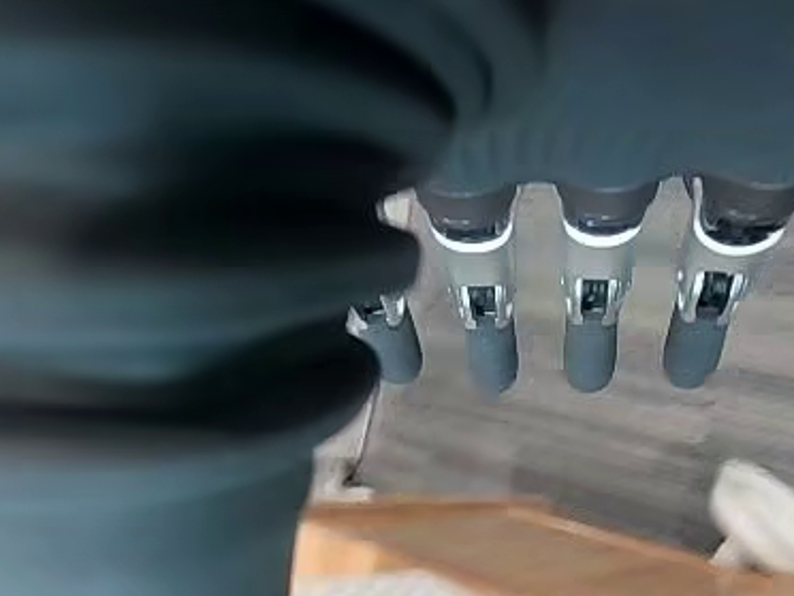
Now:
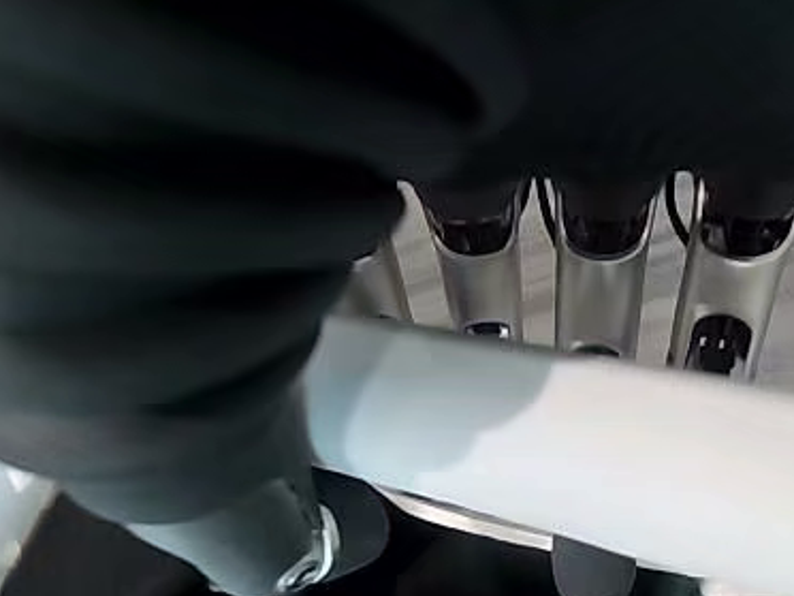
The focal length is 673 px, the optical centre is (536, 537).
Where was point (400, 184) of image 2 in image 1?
on the gripper
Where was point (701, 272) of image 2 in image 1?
on the gripper
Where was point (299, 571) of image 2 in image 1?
on the gripper
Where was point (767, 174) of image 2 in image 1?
on the gripper
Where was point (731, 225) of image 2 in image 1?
on the gripper
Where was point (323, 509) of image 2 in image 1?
on the gripper
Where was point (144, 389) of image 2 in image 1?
on the gripper
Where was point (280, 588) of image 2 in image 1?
on the gripper
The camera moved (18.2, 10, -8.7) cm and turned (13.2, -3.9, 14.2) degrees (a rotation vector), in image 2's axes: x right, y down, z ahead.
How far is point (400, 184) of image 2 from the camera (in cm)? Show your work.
In image 1: it moves with the camera, so can't triangulate
Estimated depth ≈ 6.1 cm
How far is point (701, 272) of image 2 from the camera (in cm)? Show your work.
In image 1: it moves with the camera, so can't triangulate
Estimated depth ≈ 11.5 cm
